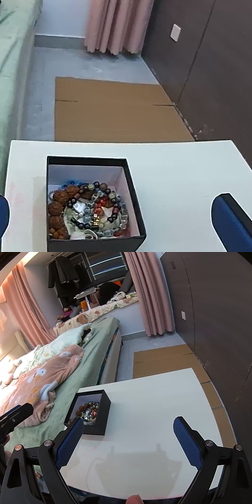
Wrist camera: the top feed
- viewer distance to the black open box seen at (93,246): 0.234 m
- depth to pixel (170,62): 1.467 m
- pixel (149,153) z-depth: 0.427 m
- pixel (167,37) distance to camera: 1.496 m
- farther object (pixel (251,163) | pixel (147,52)): Pixel (147,52)
- which farther pixel (209,200) vs pixel (182,65): Pixel (182,65)
- Distance (the black open box seen at (93,246), pixel (167,37)): 1.468 m
